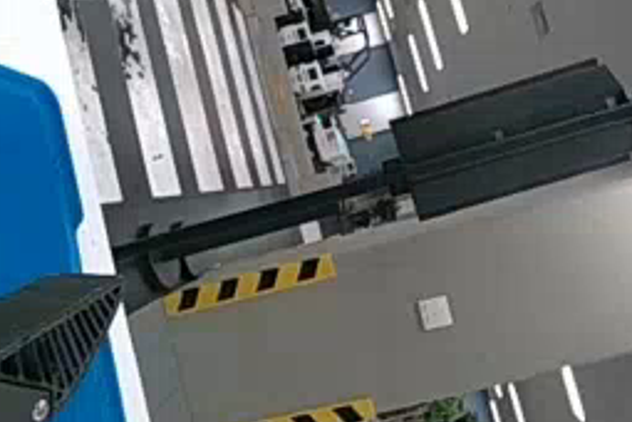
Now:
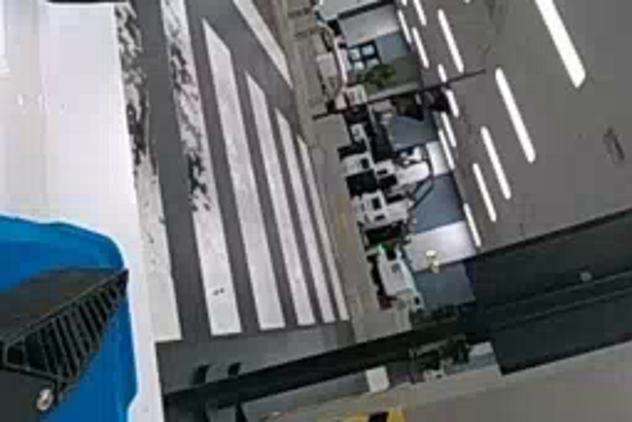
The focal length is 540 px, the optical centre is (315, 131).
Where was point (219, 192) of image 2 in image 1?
[153, 60]
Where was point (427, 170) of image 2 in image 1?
[363, 41]
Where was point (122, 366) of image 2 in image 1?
[68, 195]
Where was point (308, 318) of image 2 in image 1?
[246, 182]
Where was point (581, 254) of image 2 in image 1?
[495, 116]
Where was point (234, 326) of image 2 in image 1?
[174, 189]
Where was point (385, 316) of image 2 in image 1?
[319, 180]
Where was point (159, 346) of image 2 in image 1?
[104, 207]
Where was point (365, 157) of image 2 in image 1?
[302, 27]
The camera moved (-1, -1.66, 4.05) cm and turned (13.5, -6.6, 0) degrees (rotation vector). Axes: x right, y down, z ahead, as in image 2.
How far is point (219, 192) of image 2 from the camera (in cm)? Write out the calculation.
Same point in image 1: (153, 60)
Lens distortion: small
Without the rotation = (153, 60) rotated by (-13.5, 6.6, 0) degrees = (219, 188)
Disparity in y = 188 - 192 = -4 px, too small to triangulate
Depth by eye ≈ 324.7 cm
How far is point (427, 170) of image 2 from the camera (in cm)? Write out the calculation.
Same point in image 1: (363, 41)
Lens distortion: small
Without the rotation = (363, 41) rotated by (-13.5, 6.6, 0) degrees = (426, 169)
Disparity in x = 426 - 427 = -1 px, too small to triangulate
Depth by eye ≈ 761.1 cm
